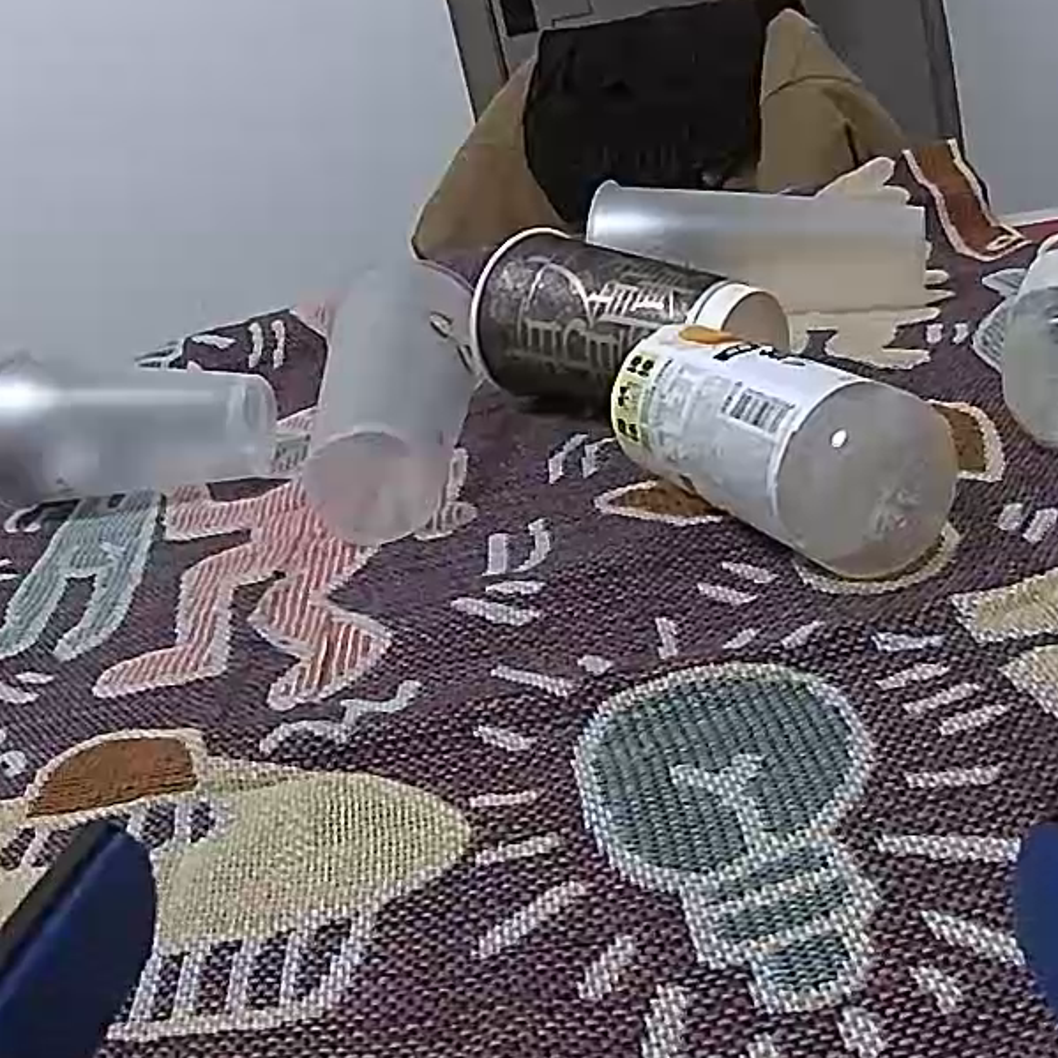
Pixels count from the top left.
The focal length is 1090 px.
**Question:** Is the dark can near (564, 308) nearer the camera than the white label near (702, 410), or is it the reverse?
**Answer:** Going with the white label.

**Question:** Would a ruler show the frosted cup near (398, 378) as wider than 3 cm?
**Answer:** Yep

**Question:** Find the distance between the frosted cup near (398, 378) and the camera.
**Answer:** About 46 cm from the camera.

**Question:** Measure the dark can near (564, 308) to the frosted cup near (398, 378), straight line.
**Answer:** It comes to 8 cm.

